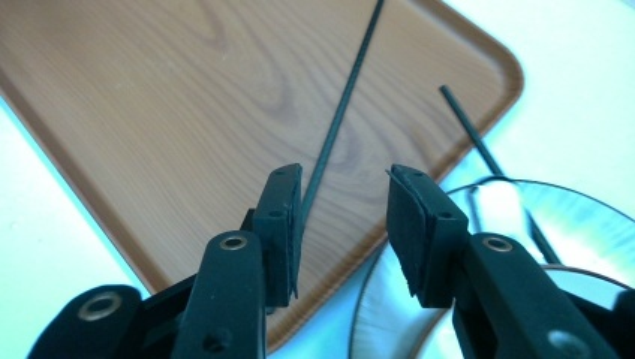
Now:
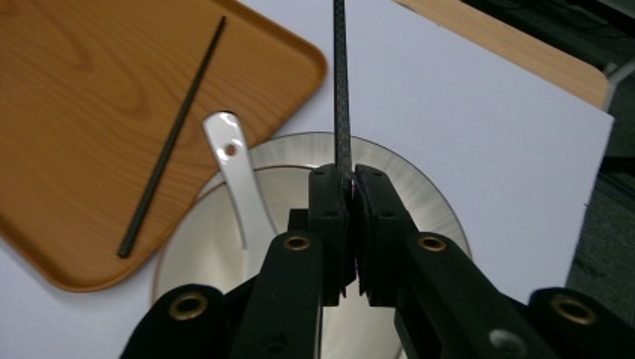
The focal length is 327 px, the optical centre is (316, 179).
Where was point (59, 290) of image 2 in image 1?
hidden
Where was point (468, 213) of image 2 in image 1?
out of view
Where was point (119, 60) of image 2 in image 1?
[257, 38]
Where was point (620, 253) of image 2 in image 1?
out of view
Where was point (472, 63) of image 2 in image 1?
out of view
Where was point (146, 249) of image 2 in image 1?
[293, 303]
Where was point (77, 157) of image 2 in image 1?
[209, 164]
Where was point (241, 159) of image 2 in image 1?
hidden
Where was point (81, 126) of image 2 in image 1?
[214, 122]
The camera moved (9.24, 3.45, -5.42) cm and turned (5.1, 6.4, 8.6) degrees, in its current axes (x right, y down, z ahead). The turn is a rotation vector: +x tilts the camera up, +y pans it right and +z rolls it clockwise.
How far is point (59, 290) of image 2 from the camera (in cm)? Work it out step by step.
In image 1: hidden, so can't triangulate
Depth by eye ≈ 19.6 cm
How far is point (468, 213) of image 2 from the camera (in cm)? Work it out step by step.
In image 1: out of view, so can't triangulate
Depth by eye ≈ 25.0 cm
